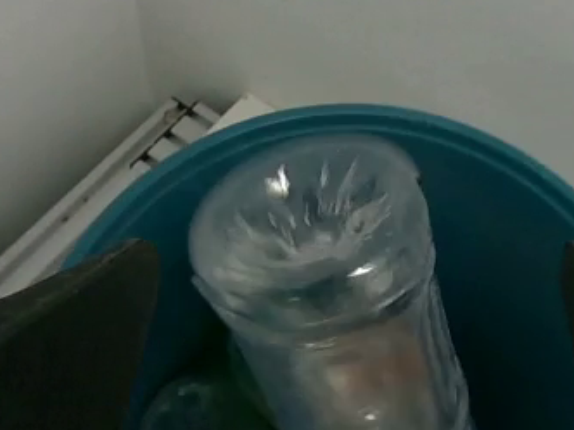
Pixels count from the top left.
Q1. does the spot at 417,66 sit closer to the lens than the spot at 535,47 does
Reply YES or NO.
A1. NO

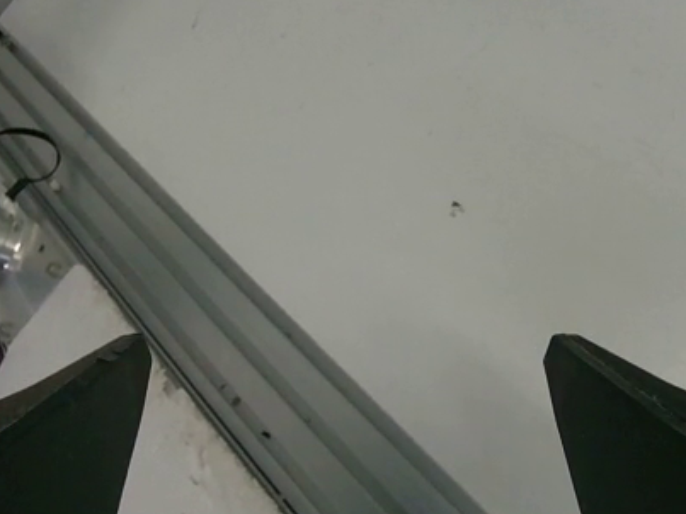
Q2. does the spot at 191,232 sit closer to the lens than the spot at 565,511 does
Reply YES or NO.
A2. NO

